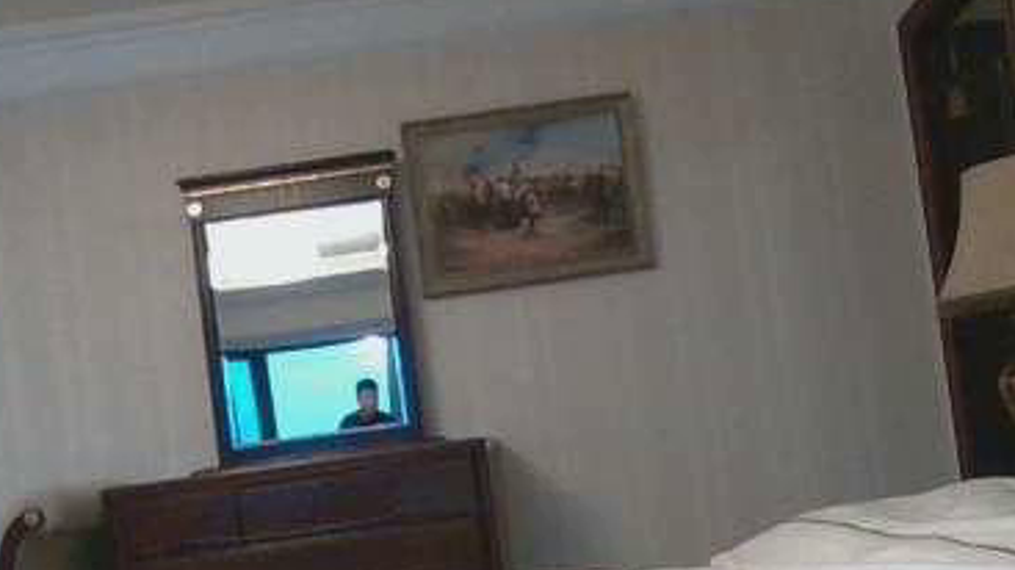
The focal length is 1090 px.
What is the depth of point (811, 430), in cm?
367.6
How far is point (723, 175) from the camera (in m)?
3.703
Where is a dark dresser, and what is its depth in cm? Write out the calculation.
Position in the image: (366, 524)
Edges: (116, 558), (492, 511)
Size in the image = √((492 − 116)² + (558 − 511)²) = 379 px
Actual size ≈ 112.2 cm
Distance from the camera = focal length × actual size ÷ size in the image = 1090 × 112.2 ÷ 379 = 322.7 cm
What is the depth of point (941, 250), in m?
3.590
